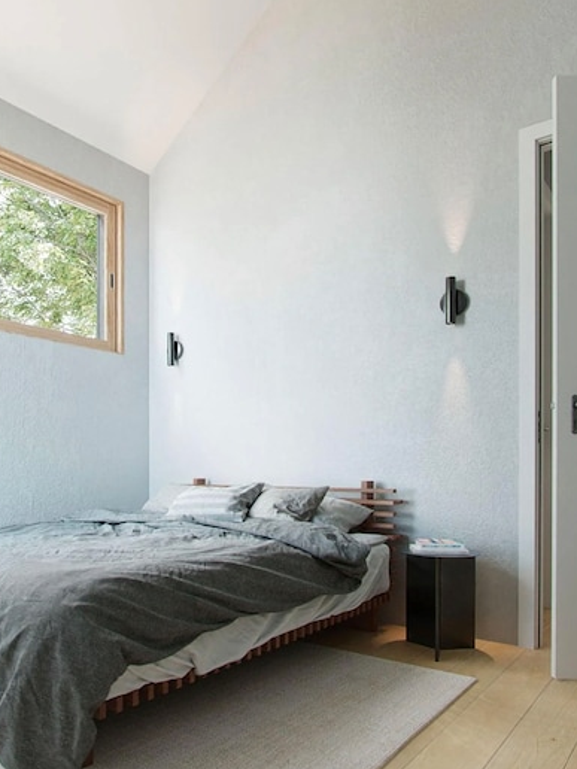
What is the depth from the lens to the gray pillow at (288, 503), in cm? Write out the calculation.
Edge pixels: (252, 504), (321, 503)
Physical size parallel to the image plane ~ 33.8 cm
Size in the image = sqrt((321 - 252)**2 + (504 - 503)**2) = 69 px
Focal length ~ 720 px
Depth = focal length * physical size / size in the image = 720 * 33.8 / 69 = 352.7 cm
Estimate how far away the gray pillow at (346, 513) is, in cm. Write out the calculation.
Edge pixels: (320, 504), (367, 520)
Physical size parallel to the image plane ~ 24.8 cm
Size in the image = sqrt((367 - 320)**2 + (520 - 504)**2) = 50 px
Depth = focal length * physical size / size in the image = 720 * 24.8 / 50 = 357.1 cm
